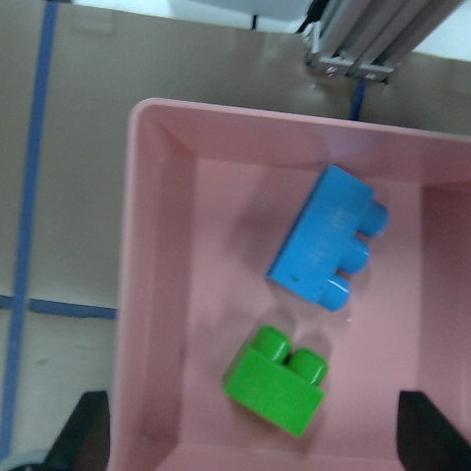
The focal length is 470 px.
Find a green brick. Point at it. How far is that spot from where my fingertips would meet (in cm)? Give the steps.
Where the fingertips would meet: at (256, 397), depth: about 16.0 cm
Green brick: at (270, 381), depth: about 35.6 cm
Forward = object depth - fingertip depth = 35.6 - 16.0 = 19.6 cm
Right of the fingertips: about 2.5 cm
Down from the fingertips: about 6.0 cm
Distance = sqrt(forward^2 + right^2 + down^2) = sqrt(19.6^2 + 2.5^2 + 6.0^2) = 20.6 cm
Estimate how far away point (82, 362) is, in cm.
38.0
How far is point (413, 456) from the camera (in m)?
0.13
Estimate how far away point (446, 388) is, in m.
0.40
